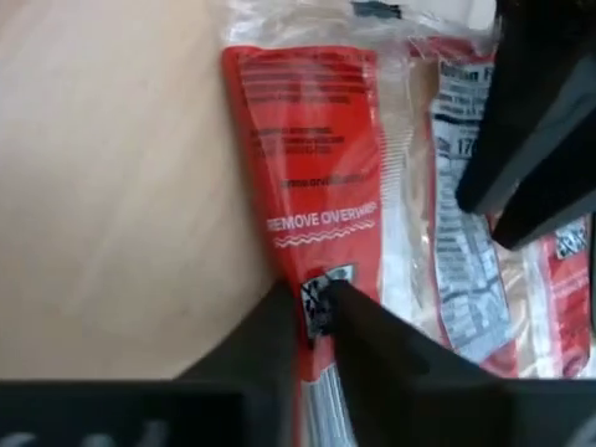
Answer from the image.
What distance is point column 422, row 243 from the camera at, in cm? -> 13.9 centimetres
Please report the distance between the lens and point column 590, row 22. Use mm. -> 109 millimetres
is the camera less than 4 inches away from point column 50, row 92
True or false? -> true
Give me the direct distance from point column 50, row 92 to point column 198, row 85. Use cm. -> 3.2 centimetres
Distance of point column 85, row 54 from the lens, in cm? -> 7.8 centimetres
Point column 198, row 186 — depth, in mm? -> 95 millimetres
